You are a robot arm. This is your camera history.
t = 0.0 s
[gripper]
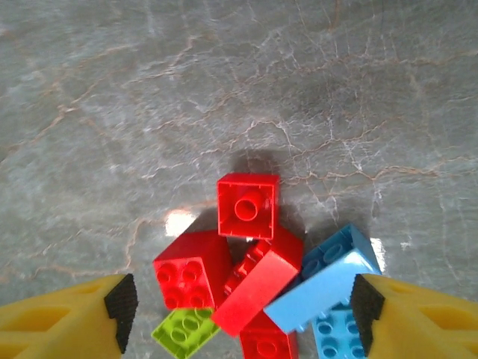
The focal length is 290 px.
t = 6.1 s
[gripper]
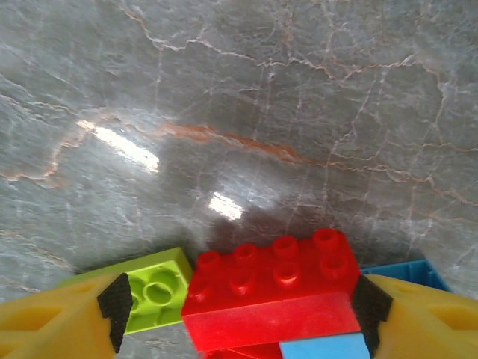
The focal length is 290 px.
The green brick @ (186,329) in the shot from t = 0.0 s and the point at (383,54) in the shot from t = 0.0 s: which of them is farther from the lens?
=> The farther one is the green brick @ (186,329) in the shot from t = 0.0 s.
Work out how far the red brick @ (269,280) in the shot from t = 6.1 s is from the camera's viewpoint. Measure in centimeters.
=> Its depth is about 10.2cm.
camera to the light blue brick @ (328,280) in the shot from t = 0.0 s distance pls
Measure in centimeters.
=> Roughly 14.7cm.
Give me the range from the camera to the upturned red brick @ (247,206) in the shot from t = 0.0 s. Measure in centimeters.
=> 16.4cm, roughly.
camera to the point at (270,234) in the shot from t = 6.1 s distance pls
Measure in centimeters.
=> Its depth is about 12.3cm.
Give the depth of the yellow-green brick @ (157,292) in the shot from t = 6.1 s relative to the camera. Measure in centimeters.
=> Maybe 12.8cm.
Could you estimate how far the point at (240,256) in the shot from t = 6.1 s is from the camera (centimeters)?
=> 11.6cm.
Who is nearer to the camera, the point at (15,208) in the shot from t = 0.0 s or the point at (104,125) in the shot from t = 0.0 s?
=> The point at (104,125) in the shot from t = 0.0 s, it seems.
